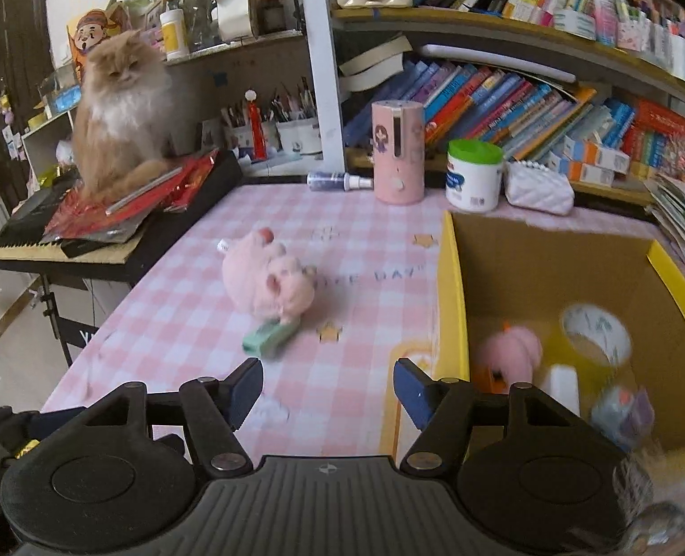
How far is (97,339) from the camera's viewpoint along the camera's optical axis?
1.082 ft

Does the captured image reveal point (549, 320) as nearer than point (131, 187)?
Yes

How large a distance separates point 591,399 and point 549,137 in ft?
1.735

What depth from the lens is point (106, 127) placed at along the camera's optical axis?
47.7cm

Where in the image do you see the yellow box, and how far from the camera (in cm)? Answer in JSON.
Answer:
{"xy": [454, 302], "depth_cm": 19.0}

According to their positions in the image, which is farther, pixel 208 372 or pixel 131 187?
pixel 131 187

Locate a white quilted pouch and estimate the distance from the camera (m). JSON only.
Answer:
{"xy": [538, 191], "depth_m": 0.467}

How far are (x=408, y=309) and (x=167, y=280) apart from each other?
31.7cm

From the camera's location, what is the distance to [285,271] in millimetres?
294

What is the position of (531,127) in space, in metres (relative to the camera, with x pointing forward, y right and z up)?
(0.535, 0.375, 0.296)

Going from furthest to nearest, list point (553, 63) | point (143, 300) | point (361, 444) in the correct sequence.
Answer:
point (553, 63)
point (143, 300)
point (361, 444)

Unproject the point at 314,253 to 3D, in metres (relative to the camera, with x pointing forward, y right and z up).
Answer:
(0.435, -0.037, 0.032)

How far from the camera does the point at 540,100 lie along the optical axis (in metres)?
0.495

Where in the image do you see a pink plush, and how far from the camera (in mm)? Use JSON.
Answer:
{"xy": [512, 350], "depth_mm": 225}

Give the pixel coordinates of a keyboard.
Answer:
[61,247]

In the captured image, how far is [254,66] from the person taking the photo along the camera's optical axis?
74.7 centimetres

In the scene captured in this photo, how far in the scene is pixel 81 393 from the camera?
265mm

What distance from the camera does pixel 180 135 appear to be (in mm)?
695

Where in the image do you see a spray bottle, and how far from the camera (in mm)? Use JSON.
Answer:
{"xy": [337, 181], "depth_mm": 571}

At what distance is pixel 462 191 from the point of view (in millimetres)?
484

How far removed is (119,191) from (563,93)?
0.885m

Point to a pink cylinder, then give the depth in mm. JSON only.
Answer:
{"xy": [398, 151], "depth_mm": 470}

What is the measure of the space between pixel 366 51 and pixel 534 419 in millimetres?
624
